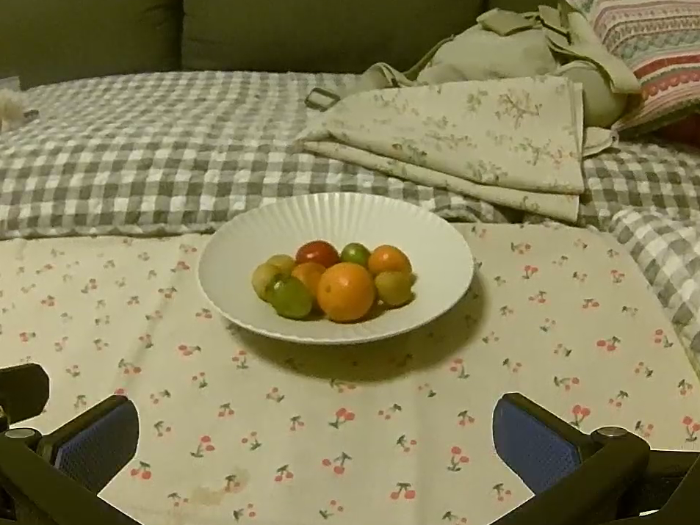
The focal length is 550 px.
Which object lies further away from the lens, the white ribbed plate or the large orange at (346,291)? white ribbed plate
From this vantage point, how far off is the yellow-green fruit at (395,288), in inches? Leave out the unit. 15.3
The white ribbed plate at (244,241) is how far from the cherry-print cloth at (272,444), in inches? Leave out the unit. 7.8
